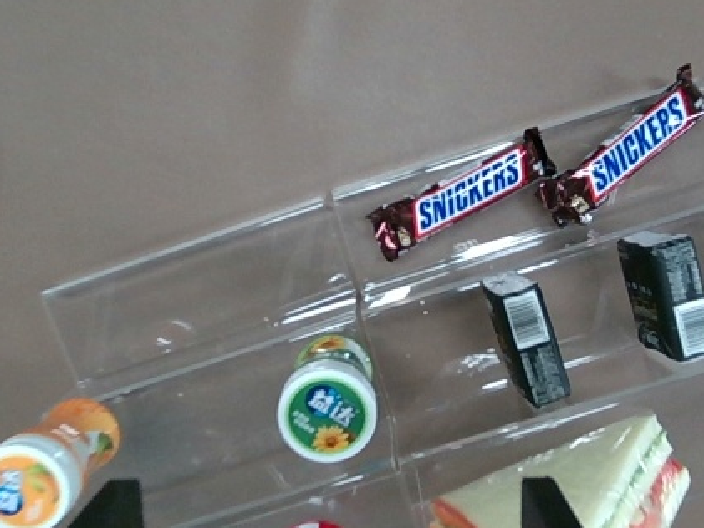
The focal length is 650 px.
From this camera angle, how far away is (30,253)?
526 mm

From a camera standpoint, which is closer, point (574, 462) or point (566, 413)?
point (574, 462)

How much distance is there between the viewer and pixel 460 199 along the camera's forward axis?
1.508 feet

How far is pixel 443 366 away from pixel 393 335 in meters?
0.049

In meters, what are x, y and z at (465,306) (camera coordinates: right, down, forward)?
(0.092, 0.034, 0.517)

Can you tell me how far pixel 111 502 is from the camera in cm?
12.5

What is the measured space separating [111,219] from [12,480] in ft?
0.726

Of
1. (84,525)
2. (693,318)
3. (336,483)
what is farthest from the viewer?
(336,483)

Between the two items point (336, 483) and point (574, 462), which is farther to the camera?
point (336, 483)

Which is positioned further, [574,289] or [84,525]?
[574,289]

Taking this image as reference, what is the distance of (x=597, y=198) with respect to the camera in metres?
0.460

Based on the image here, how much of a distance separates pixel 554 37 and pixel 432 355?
0.268 metres

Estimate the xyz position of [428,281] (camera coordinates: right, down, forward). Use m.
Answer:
(0.062, 0.014, 0.516)

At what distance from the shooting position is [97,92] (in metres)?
0.509

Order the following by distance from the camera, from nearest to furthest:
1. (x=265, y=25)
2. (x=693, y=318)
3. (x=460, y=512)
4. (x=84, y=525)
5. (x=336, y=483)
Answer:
(x=84, y=525) < (x=460, y=512) < (x=693, y=318) < (x=265, y=25) < (x=336, y=483)

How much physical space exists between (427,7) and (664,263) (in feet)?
0.867

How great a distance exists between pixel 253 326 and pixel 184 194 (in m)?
0.119

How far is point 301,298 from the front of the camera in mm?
522

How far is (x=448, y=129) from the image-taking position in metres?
0.502

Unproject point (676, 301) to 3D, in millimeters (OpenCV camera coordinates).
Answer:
(190, 22, 369)

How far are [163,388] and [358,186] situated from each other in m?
0.230

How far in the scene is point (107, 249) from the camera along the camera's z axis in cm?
52.4

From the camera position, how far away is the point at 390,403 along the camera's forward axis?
1.736 ft
